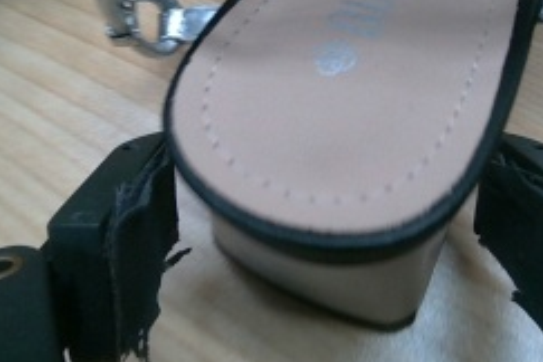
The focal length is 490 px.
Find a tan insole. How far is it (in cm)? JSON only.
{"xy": [340, 77], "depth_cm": 7.8}
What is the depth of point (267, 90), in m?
0.078
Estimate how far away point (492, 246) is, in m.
0.089
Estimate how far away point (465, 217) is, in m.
0.116
